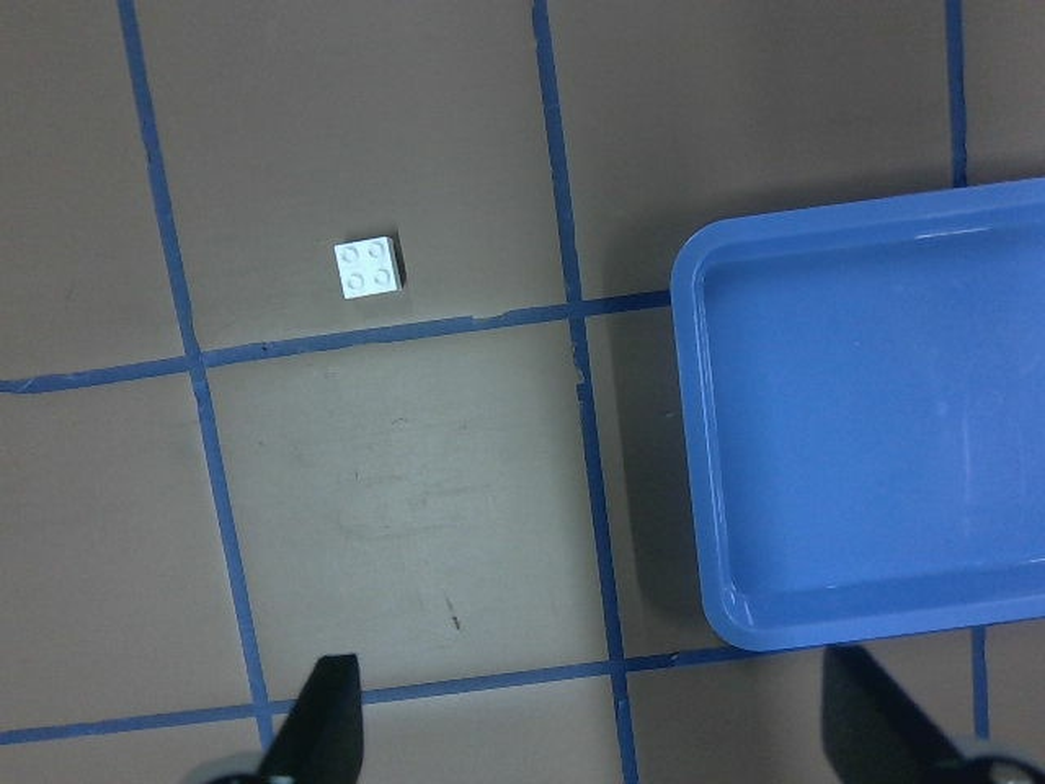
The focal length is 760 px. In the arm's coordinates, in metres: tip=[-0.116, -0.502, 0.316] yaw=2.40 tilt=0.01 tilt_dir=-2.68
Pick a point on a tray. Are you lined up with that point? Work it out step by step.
Tray: pixel (861, 342)
Where the gripper would land: (548, 432)
Offset right in the image ~ 0.196 m
Offset up in the image ~ 0.053 m
Image right, in the arm's axes = (cos(yaw), sin(yaw)) = (cos(2.40), sin(2.40)) = (-0.737, 0.675)
Image up, in the arm's axes = (-sin(yaw), cos(yaw)) = (-0.675, -0.737)
Move = offset right * image right + offset up * image up = 0.196 * (-0.737, 0.675) + 0.053 * (-0.675, -0.737) = (-0.180, 0.093) m
New position = tip + move = (-0.116, -0.502) + (-0.180, 0.093) = (-0.296, -0.409) m
Length of the move = sqrt((-0.180)**2 + 0.093**2) = 0.203 m
Lined up (within 0.02 m)? 0.203 >= 0.02, so no
